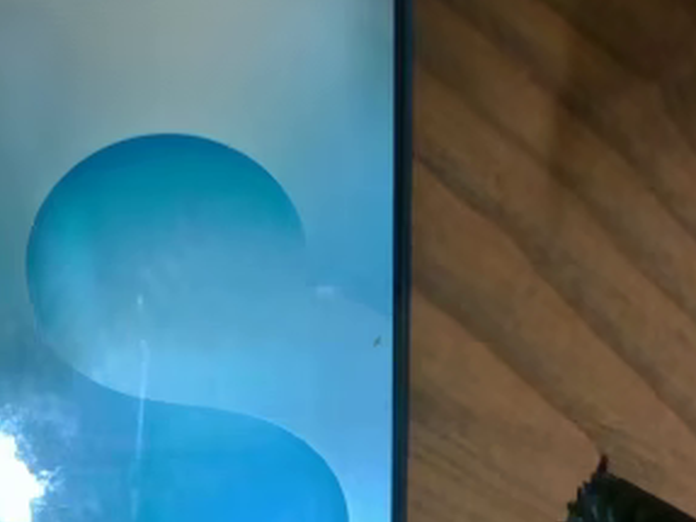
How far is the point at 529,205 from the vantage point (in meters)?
0.144

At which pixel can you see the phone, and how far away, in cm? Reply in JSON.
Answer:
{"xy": [153, 261], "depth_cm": 12.1}

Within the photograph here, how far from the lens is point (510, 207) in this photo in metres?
0.143

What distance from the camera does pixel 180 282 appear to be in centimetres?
12.3

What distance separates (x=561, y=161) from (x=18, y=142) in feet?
0.295

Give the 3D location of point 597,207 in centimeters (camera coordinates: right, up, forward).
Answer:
(4.2, 0.9, 14.8)

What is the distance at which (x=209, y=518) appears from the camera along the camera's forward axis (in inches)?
5.60

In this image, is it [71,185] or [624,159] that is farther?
[624,159]

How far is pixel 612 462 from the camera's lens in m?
0.172

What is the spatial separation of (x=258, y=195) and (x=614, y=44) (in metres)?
0.064

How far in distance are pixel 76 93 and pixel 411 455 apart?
9.4cm

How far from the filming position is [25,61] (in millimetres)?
106

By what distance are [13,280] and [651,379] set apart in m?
0.121

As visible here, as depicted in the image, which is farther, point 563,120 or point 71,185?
point 563,120

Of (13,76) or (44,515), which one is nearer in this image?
(13,76)

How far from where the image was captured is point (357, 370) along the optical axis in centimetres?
13.8

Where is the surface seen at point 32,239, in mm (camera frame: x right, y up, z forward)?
(-48, 3, 115)

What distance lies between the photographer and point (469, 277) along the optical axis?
147 mm
